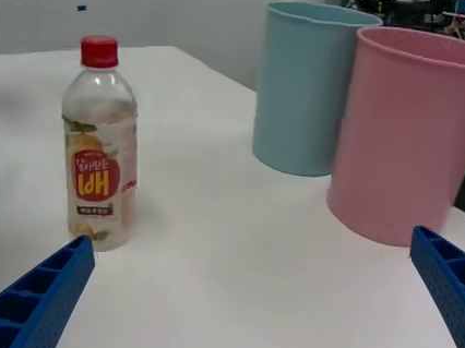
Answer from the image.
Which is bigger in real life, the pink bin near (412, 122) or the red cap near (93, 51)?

The pink bin

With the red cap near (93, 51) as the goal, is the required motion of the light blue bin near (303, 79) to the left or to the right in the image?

Left

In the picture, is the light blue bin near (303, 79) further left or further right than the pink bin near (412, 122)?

Left

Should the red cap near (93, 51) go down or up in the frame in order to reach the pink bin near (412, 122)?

Down

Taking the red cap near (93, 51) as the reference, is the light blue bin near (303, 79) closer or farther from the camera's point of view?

Farther

